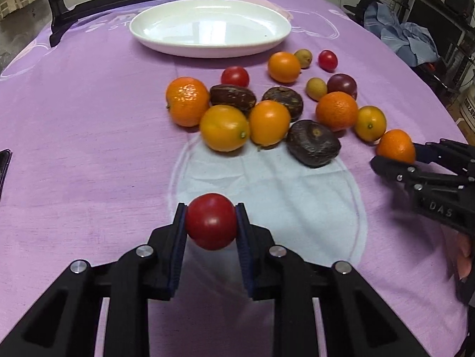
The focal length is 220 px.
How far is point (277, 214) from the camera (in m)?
0.149
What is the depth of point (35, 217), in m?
0.140
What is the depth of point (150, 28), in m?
0.314
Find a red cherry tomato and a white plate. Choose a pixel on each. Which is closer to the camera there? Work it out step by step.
Red cherry tomato: pixel (210, 215), depth: about 10.4 cm
White plate: pixel (198, 27), depth: about 32.2 cm
Comparison: 10.4 < 32.2
Answer: red cherry tomato
